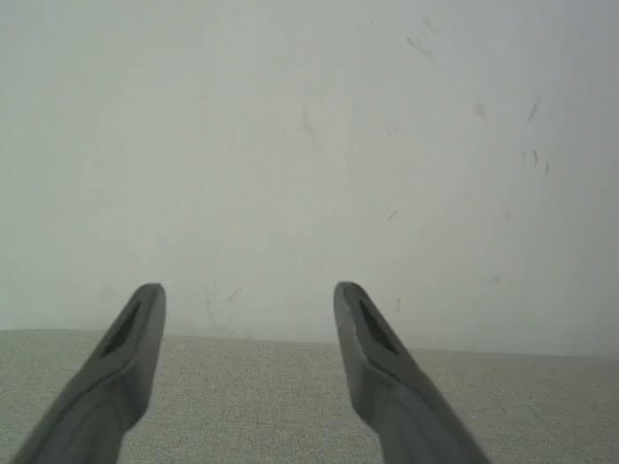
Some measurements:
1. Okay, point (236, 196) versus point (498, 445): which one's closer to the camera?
point (498, 445)
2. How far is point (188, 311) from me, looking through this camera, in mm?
600
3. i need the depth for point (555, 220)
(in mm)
583
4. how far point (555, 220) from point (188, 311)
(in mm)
500
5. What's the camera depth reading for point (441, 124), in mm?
535
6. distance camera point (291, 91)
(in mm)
512
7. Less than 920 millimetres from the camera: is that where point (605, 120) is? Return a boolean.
true
